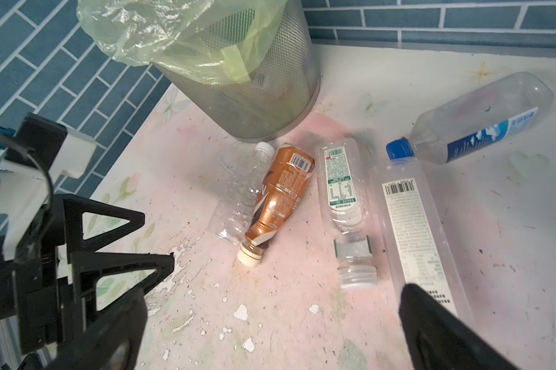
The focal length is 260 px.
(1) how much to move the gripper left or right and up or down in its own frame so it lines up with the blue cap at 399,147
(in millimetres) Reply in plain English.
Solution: To center the blue cap at 399,147 on the tool axis, the gripper moves 163 mm right and 50 mm down.
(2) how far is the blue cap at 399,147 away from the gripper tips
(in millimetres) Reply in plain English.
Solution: The Euclidean distance from the gripper fingertips to the blue cap at 399,147 is 281 mm.
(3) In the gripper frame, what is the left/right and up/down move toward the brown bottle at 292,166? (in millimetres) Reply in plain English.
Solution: To center the brown bottle at 292,166 on the tool axis, the gripper moves 34 mm right and 84 mm down.
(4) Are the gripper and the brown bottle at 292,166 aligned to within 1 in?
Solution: no
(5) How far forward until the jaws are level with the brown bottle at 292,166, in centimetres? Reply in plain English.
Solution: The brown bottle at 292,166 lies ahead of the gripper tips, along the gripper axis, by 23.9 cm.
